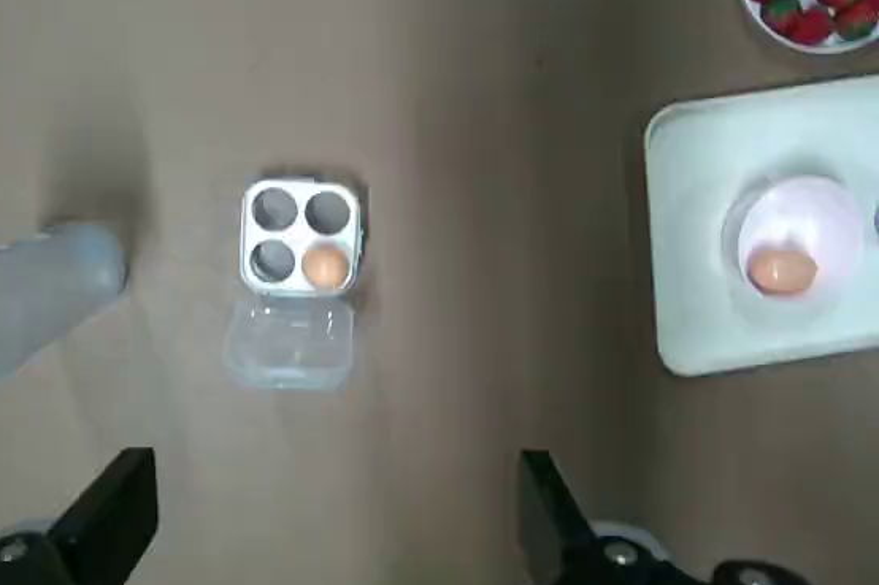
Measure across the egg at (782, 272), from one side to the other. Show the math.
Physical span ≈ 4.5 cm
Opposite edges: (782, 248), (782, 295)
Apparent span = 295 - 248 = 47 px
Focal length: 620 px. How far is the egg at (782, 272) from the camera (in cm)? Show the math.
Distance from the camera = focal length * physical span / apparent span = 620 * 4.5 / 47 = 59.4 cm
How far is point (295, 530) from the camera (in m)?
0.624
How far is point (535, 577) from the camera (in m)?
0.120
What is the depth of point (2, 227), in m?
0.566
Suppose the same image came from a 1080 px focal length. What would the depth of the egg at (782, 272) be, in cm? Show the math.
Distance from the camera = focal length * physical span / apparent span = 1080 * 4.5 / 47 = 103.4 cm
